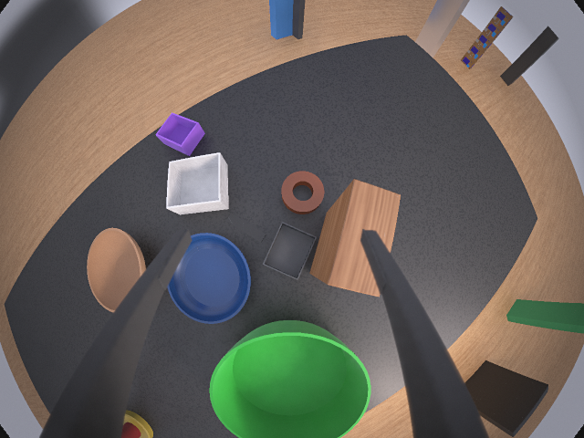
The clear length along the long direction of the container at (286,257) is 6.6 centimetres.
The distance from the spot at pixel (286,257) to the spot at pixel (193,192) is 18.9 centimetres.
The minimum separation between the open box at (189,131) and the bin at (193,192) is 3.0 centimetres.
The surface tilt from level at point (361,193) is 0 deg.
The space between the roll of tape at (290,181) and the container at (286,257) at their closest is 2.3 centimetres.
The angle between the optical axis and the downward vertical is 10 deg.
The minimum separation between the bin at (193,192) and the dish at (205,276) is 3.9 centimetres.
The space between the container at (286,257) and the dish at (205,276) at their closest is 2.1 centimetres.
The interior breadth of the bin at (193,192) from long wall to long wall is 7.4 centimetres.
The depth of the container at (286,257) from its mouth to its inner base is 1.6 centimetres.
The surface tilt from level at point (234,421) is 86 deg.
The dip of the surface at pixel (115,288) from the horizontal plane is 31 deg.
